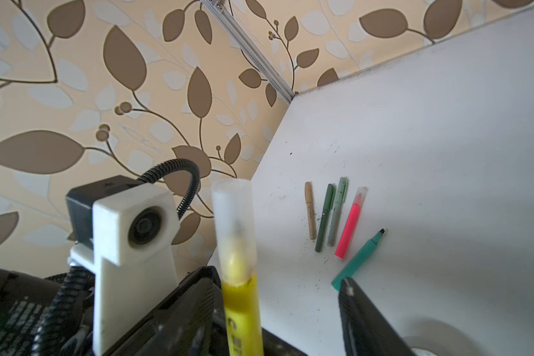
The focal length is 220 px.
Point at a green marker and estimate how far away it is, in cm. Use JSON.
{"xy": [366, 250], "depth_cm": 34.5}
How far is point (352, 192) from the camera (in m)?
0.436
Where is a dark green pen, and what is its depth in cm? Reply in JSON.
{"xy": [329, 187], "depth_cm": 46.8}
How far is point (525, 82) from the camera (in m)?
0.329
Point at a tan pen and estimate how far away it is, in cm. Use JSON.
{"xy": [308, 183], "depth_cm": 52.6}
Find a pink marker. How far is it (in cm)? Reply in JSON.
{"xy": [353, 215], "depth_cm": 39.4}
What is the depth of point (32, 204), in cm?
48.4
